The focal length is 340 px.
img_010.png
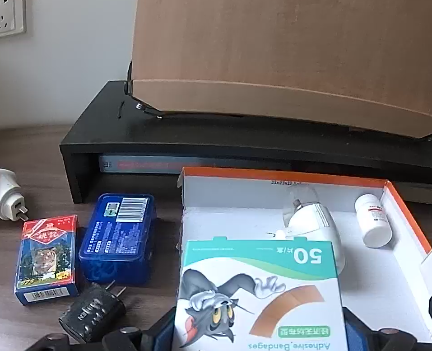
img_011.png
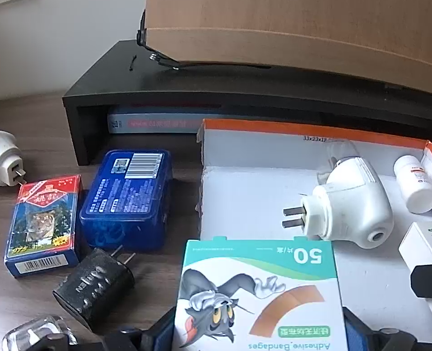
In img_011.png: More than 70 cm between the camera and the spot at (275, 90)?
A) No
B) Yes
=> A
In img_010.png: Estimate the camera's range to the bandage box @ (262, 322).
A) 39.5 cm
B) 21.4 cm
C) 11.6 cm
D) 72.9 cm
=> C
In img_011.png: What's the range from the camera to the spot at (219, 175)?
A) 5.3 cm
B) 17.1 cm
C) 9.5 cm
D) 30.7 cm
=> D
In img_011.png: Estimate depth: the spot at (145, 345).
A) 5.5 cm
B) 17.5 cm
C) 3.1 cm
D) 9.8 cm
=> D
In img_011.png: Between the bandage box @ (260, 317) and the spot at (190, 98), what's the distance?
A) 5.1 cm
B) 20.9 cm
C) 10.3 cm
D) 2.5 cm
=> B
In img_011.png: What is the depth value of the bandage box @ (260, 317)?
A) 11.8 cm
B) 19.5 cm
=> A
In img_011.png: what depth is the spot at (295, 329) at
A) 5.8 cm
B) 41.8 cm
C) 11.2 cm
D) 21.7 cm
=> C
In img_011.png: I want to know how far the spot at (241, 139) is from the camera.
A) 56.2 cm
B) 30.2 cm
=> B
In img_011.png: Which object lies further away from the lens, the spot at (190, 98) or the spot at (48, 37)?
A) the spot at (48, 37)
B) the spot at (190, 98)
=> A
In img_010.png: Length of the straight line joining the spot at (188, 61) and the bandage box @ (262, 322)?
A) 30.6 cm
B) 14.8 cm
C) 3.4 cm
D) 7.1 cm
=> A
